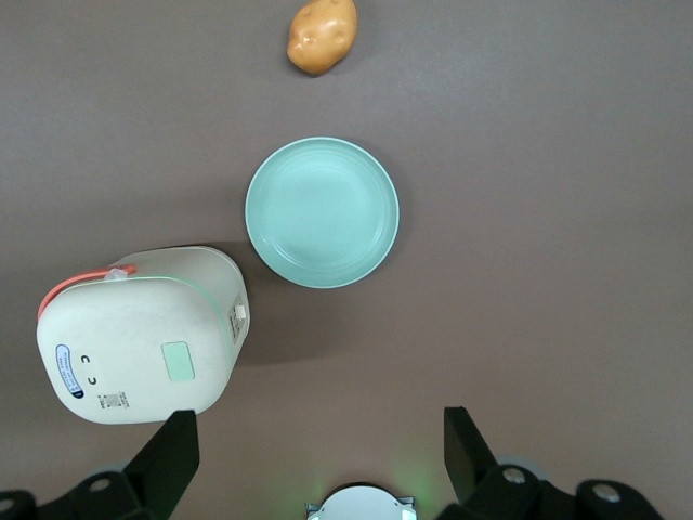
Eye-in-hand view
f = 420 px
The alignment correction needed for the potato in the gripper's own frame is 2.5 centimeters left and 26.1 centimeters up.
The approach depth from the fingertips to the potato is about 33.8 centimeters.
